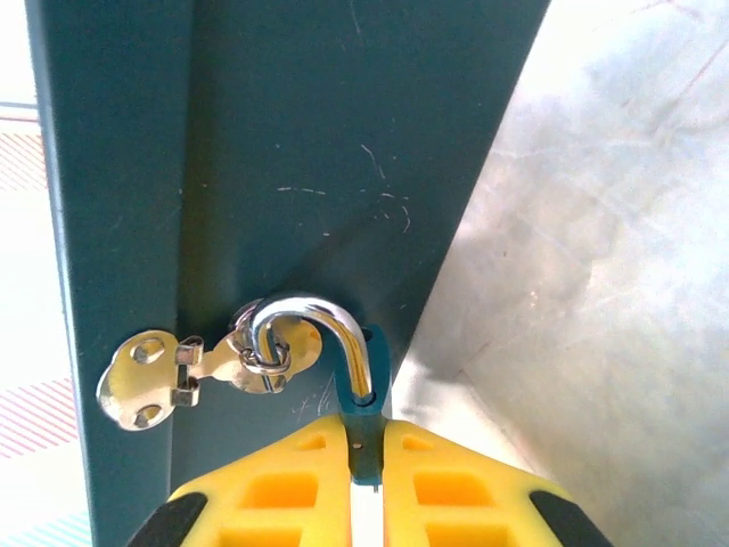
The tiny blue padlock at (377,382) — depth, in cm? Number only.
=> 8.6
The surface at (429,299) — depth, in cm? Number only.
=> 11.0
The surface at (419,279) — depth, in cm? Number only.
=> 10.2
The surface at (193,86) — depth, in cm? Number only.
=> 5.5
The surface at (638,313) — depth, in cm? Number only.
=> 7.0
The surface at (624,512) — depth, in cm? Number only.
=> 7.5
